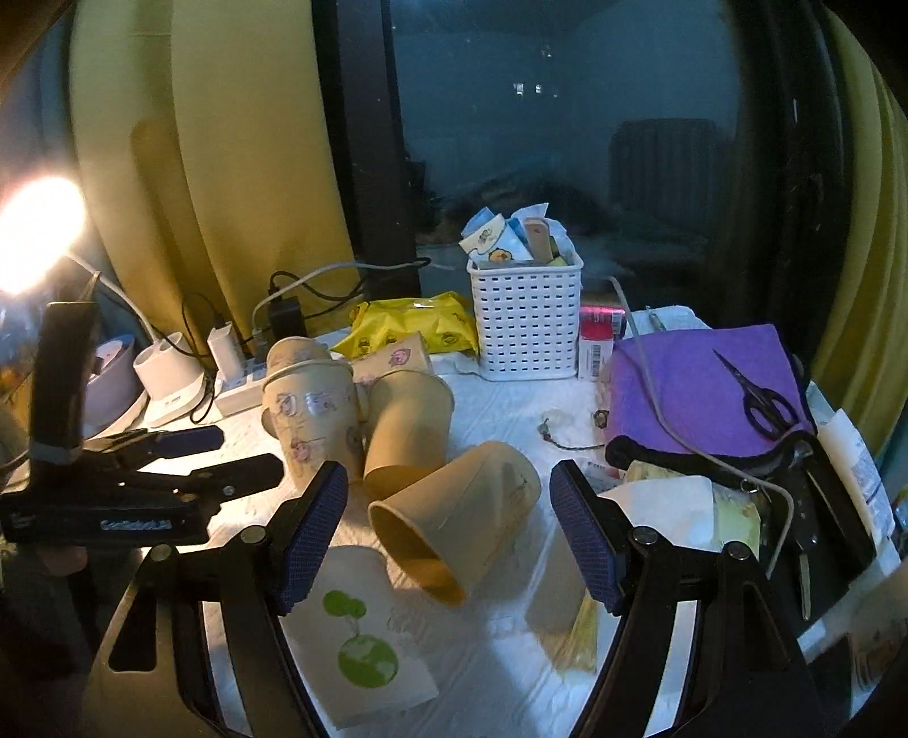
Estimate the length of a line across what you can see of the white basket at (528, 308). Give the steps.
True size ≈ 9.5 cm
Edge pixels: (476, 321), (579, 316)
Size in pixels = √((579 − 476)² + (321 − 316)²) = 103 px
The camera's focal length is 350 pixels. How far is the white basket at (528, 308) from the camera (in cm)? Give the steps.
Depth = focal length × true size ÷ size in pixels = 350 × 9.5 ÷ 103 = 32.3 cm
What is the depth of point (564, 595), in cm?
16.6
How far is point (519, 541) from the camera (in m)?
0.202
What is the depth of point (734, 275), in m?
0.551
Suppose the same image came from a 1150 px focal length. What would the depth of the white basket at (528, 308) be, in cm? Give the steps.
Depth = focal length × true size ÷ size in pixels = 1150 × 9.5 ÷ 103 = 106.1 cm
